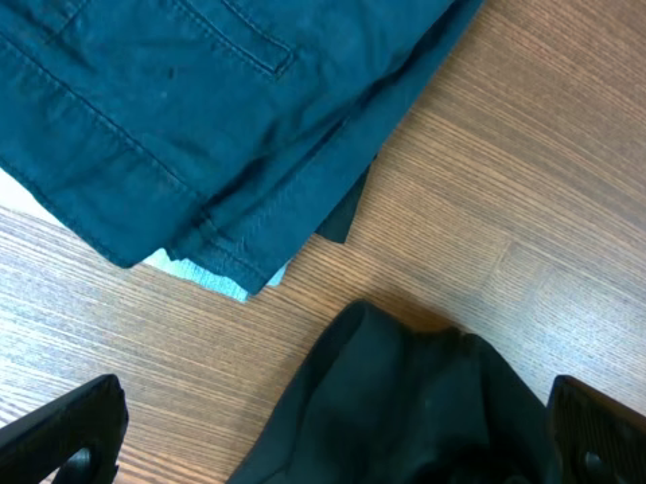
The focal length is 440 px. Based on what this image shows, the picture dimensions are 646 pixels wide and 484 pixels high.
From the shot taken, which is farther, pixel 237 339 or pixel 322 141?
pixel 237 339

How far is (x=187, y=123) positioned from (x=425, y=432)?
0.635 ft

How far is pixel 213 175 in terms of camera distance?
164 millimetres

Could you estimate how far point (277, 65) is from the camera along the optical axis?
0.545ft

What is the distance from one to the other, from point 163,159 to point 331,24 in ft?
0.269

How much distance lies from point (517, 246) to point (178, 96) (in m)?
0.218

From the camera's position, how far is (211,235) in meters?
0.191

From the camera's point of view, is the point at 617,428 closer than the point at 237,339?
Yes

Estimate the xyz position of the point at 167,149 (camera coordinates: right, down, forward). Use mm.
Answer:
(-57, -34, 163)

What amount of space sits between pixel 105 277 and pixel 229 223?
0.100 metres

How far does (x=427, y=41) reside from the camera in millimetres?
191

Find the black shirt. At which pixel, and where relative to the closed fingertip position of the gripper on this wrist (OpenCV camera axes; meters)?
(407, 402), offset (0.045, 0.057, 0.149)

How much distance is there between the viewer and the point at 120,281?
0.249m

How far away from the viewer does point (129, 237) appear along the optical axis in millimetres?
164

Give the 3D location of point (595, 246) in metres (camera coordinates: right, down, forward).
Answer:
(0.182, 0.003, 0.282)

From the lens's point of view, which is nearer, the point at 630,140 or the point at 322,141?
the point at 322,141

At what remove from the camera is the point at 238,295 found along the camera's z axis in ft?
0.740

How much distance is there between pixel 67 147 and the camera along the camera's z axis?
163mm
